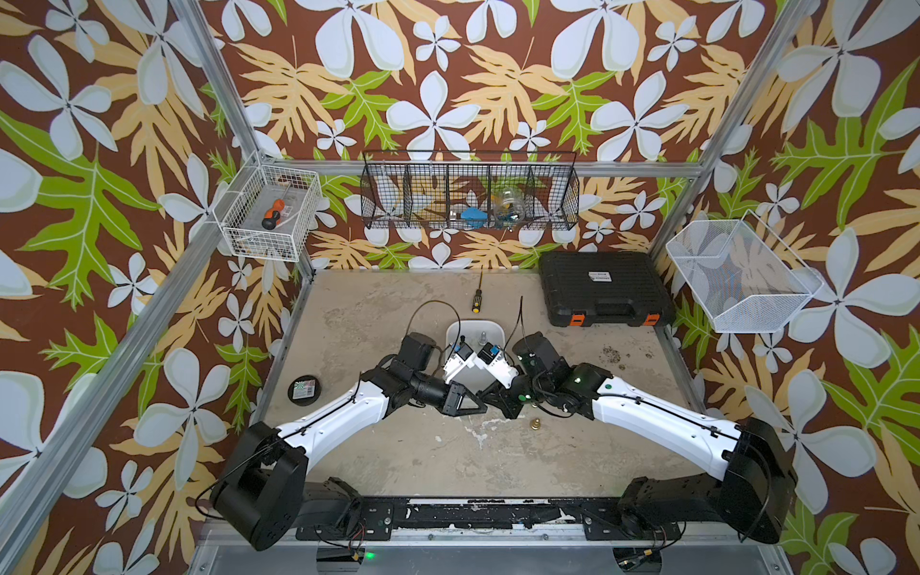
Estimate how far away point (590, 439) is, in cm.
87.3
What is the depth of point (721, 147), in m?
0.888
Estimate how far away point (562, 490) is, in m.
0.803
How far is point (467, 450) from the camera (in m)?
0.857
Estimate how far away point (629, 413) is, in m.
0.513
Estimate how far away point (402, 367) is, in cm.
66.9
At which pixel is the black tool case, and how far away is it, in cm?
(589, 289), 111.1 cm
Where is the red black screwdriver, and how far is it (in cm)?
(271, 218), 80.6 cm
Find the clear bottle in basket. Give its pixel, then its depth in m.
(512, 197), 0.935 m
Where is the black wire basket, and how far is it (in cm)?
(417, 189), 99.7 cm
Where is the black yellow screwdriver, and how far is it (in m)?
(477, 299), 1.125 m
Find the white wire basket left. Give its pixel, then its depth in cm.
(261, 180), 92.6 cm
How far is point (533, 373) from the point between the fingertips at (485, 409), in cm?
16.3
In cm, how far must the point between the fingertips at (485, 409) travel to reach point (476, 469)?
19.0
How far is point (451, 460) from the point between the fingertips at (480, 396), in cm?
19.3
